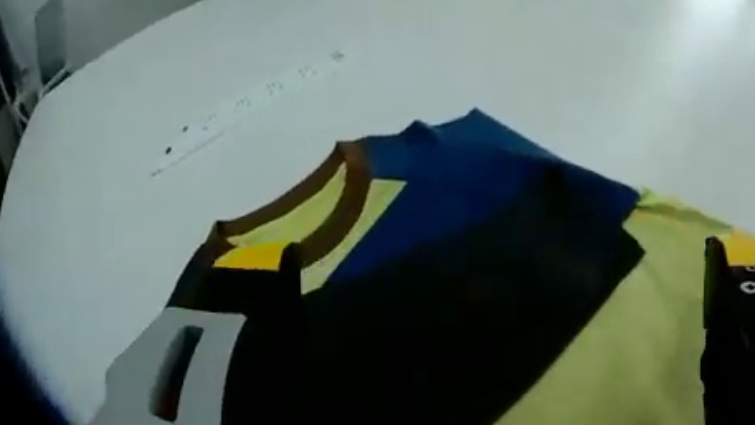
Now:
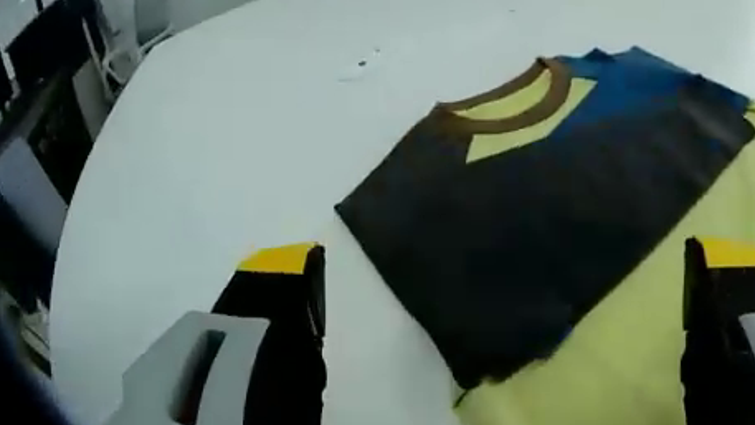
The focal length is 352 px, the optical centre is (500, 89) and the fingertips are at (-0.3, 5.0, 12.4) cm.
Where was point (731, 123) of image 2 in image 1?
[603, 243]
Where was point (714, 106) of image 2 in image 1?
[579, 216]
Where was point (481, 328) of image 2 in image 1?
out of view
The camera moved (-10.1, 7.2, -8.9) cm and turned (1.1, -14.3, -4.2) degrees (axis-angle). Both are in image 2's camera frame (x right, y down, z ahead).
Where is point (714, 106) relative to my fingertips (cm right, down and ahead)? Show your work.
Match in image 1: (579, 216)
Lens distortion: noticeable, but triangulation still works here
Without the rotation = (579, 216) rotated by (-1.1, 14.3, 4.2) degrees = (669, 245)
Shift in y = 245 - 106 = 139 px
Pixels from centre = 245 - 89 = 156 px
Depth = (focal length * move down - pixels from centre * move ahead) / shift = (352 * 7.2 - 156 * (-8.9)) / 139 = (2534.4 - (-1388.4)) / 139 = 3922.8 / 139 = 28.2 cm
Right of the camera ≈ 19.8 cm
Down from the camera ≈ 1.6 cm
From the fingertips = (right, down, depth) - fingertips = (19.8, 1.6, 28.2) - (-0.3, 5.0, 12.4) = (20.1, -3.4, 15.8) cm
If I closed now, would that point be between the fingertips? no
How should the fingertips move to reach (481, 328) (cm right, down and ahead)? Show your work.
Match in image 1: out of view, so can't triangulate
Estimated depth ≈ 14.1 cm
Right of the camera ≈ -0.9 cm
Down from the camera ≈ 11.5 cm
From the fingertips = (right, down, depth) - fingertips = (-0.9, 11.5, 14.1) - (-0.3, 5.0, 12.4) = (-0.6, 6.5, 1.7) cm
If I closed now, would that point be between the fingertips? no
